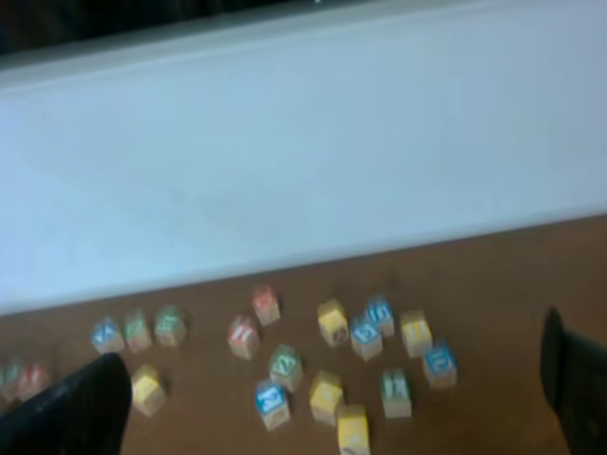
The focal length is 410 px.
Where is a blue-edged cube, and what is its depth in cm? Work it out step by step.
Location: (440, 365)
Endpoints: (435, 347), (445, 387)
Span in the image = √((445 - 435)² + (387 - 347)²) = 41 px
Real span ≈ 4.7 cm
Distance from the camera = focal length · real span / span in the image = 410 · 4.7 / 41 = 47.0 cm
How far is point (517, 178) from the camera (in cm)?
66.8
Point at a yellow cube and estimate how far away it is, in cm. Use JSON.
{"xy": [333, 322], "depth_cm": 55.0}
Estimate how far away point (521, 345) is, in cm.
52.0
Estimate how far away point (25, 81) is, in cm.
52.8
